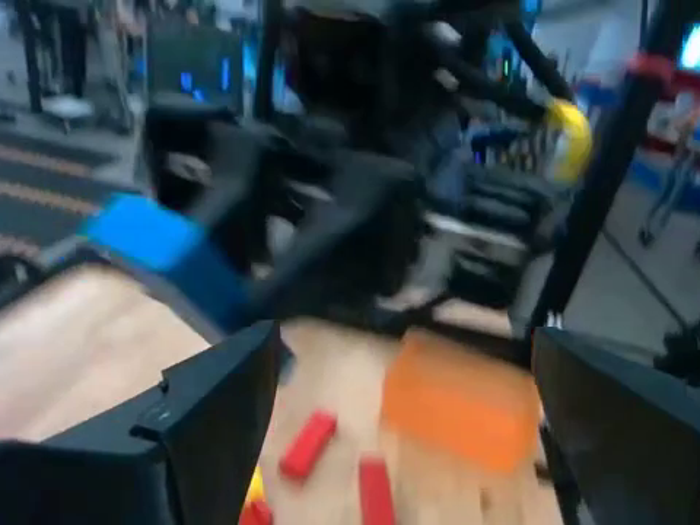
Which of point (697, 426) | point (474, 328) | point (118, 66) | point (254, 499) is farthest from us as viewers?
point (118, 66)

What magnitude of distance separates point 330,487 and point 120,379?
11.05 inches

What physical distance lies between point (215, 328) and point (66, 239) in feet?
9.08

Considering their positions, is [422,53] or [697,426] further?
[422,53]

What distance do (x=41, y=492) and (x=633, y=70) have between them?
2.188ft

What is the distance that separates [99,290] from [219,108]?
606mm

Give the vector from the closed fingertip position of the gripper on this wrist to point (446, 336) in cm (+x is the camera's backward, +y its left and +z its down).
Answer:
(-63.9, -14.0, 9.8)

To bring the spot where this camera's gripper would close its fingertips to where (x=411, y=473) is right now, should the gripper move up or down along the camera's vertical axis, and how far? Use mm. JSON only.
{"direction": "down", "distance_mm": 215}

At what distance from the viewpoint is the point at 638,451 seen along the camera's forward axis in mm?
74

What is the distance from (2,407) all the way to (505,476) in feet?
1.82

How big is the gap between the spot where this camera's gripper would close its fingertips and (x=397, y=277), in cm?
7.8

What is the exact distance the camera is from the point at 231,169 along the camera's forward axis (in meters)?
0.19

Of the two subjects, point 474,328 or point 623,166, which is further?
point 474,328

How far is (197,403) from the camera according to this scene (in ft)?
0.23

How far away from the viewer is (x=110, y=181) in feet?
10.64

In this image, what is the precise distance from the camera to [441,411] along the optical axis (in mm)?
547

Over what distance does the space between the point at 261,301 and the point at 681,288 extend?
3.98 metres

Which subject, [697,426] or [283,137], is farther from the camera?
[283,137]

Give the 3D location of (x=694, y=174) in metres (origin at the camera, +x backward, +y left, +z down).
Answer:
(-3.849, -2.928, -0.750)

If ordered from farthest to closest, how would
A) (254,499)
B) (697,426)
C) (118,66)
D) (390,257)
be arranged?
1. (118,66)
2. (254,499)
3. (390,257)
4. (697,426)

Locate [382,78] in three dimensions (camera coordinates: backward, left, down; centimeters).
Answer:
(-18.8, -1.3, -7.3)

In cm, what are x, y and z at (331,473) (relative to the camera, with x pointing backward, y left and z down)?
(-50.3, 1.9, 22.5)

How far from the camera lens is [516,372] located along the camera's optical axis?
0.64m

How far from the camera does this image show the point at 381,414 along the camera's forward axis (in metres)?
0.59

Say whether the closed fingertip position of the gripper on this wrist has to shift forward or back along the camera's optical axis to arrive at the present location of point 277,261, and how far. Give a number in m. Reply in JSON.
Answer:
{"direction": "forward", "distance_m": 0.038}

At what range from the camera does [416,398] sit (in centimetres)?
55.4

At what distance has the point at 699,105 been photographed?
3.73 m
